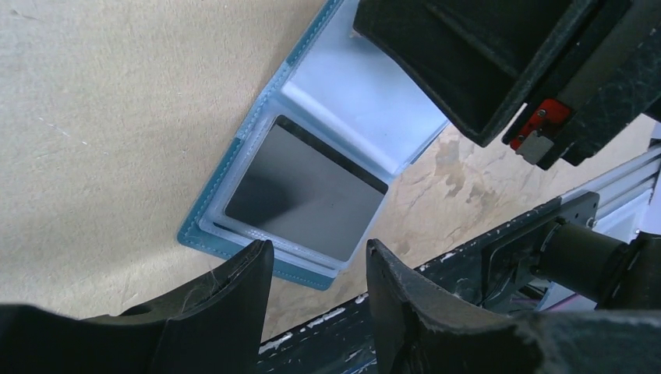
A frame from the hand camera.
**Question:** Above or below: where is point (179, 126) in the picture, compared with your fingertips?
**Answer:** In the picture, point (179, 126) is above the fingertips.

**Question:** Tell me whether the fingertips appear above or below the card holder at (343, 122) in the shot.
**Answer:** In the shot, the fingertips are below the card holder at (343, 122).

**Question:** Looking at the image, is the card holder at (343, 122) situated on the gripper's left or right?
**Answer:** From what I can see, right.

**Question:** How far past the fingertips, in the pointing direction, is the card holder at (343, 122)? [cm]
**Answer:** Roughly 6.6 centimetres ahead of the tips.

